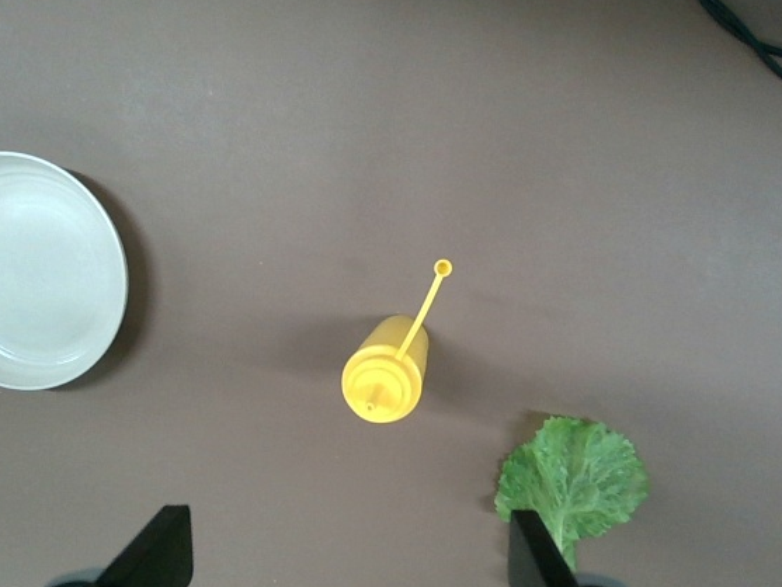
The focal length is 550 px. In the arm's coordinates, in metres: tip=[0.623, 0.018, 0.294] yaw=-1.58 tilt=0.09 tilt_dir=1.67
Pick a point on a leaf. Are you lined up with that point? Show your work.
Leaf: pixel (579, 475)
Going straight down, the gripper lands at: (392, 398)
Gap right in the image ≈ 0.142 m
Gap up in the image ≈ -0.099 m
Image right, in the arm's axes = (cos(yaw), sin(yaw)) = (cos(-1.58), sin(-1.58)) = (-0.009, -1.000)
Image up, in the arm's axes = (-sin(yaw), cos(yaw)) = (1.000, -0.009)
Move = gap right × image right + gap up × image up = 0.142 × (-0.009, -1.000) + (-0.099) × (1.000, -0.009) = (-0.100, -0.141) m
Goal = tip + move = (0.623, 0.018) + (-0.100, -0.141) = (0.523, -0.123) m
Length of the move = √((-0.100)² + (-0.141)²) = 0.173 m
Lined up (within 0.02 m)? 0.173 ≥ 0.02, so no
